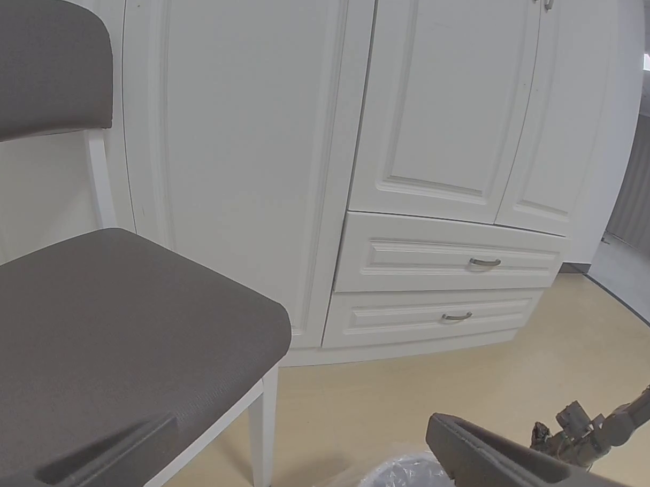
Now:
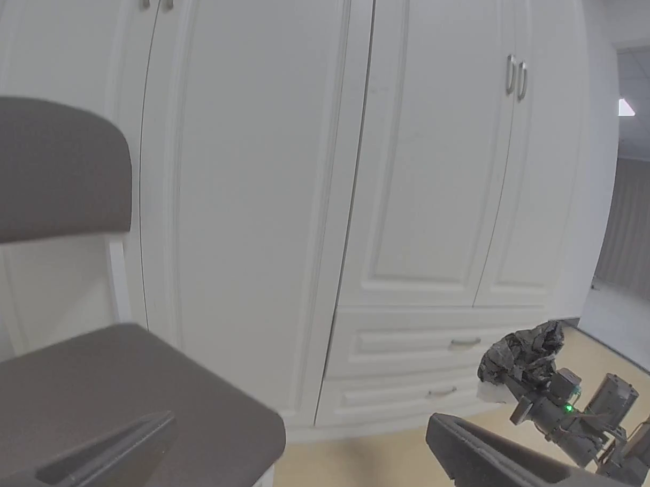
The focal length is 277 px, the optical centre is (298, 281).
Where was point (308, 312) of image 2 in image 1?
[316, 216]
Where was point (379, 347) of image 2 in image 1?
[393, 259]
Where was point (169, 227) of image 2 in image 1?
[157, 121]
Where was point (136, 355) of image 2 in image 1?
[119, 255]
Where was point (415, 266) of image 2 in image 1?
[434, 169]
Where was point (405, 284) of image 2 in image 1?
[423, 189]
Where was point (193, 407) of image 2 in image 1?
[180, 301]
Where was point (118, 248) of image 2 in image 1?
[99, 146]
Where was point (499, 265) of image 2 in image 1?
[523, 181]
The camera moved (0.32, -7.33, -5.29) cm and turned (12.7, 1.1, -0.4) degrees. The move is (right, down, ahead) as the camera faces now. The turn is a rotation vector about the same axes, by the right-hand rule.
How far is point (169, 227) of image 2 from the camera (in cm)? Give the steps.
Same point in image 1: (157, 121)
Lens distortion: too large to triangulate
Estimated depth ≈ 48.1 cm
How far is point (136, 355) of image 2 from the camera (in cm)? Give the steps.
Same point in image 1: (119, 255)
Lens distortion: too large to triangulate
Estimated depth ≈ 36.6 cm
